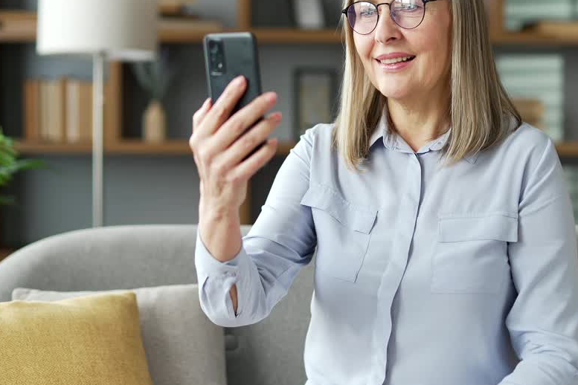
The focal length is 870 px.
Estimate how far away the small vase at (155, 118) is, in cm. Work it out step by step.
Edges: (154, 99), (154, 142)
True size ≈ 18.2 cm
Apparent size = 142 - 99 = 43 px
Depth = focal length × true size / apparent size = 870 × 18.2 / 43 = 368.2 cm
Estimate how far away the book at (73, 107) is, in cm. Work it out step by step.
Edges: (72, 79), (72, 142)
True size ≈ 25.9 cm
Apparent size = 142 - 79 = 63 px
Depth = focal length × true size / apparent size = 870 × 25.9 / 63 = 357.7 cm
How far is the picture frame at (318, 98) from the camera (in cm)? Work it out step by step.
Edges: (298, 67), (297, 139)
True size ≈ 31.7 cm
Apparent size = √((298 - 297)² + (139 - 67)²) = 72 px
Depth = focal length × true size / apparent size = 870 × 31.7 / 72 = 383.0 cm
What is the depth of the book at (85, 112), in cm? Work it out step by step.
Edges: (86, 81), (85, 142)
True size ≈ 25.5 cm
Apparent size = √((86 - 85)² + (142 - 81)²) = 61 px
Depth = focal length × true size / apparent size = 870 × 25.5 / 61 = 363.7 cm
